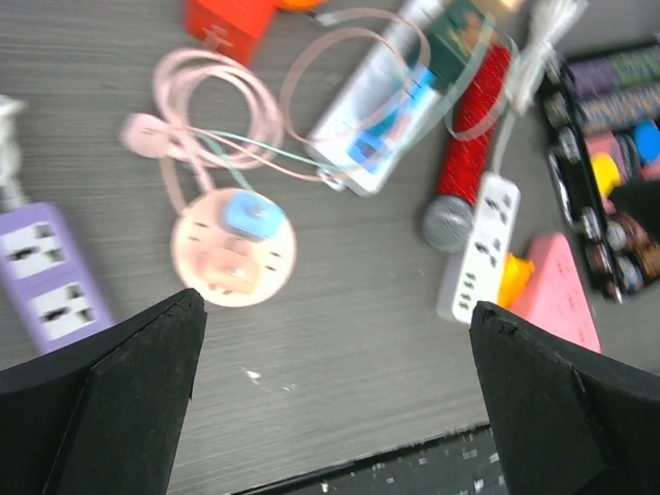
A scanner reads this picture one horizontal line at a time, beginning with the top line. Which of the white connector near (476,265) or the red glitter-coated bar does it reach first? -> the red glitter-coated bar
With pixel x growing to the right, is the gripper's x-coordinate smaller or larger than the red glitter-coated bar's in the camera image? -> smaller
